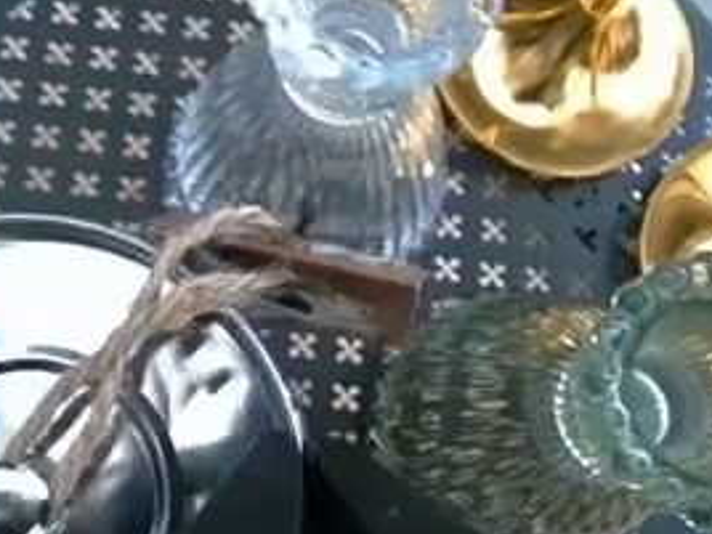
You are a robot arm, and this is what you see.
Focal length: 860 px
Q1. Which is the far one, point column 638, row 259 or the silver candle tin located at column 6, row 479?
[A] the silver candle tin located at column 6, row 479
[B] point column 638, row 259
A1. B

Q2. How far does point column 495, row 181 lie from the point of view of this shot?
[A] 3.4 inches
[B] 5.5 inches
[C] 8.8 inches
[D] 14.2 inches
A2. C

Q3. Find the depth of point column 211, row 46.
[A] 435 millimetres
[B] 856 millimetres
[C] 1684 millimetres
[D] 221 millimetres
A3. D

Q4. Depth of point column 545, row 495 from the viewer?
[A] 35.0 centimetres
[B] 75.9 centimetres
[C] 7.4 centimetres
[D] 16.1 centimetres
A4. D

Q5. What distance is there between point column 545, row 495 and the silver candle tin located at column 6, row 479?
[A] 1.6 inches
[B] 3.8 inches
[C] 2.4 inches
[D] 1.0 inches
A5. B

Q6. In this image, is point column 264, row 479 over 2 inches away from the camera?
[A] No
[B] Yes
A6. B

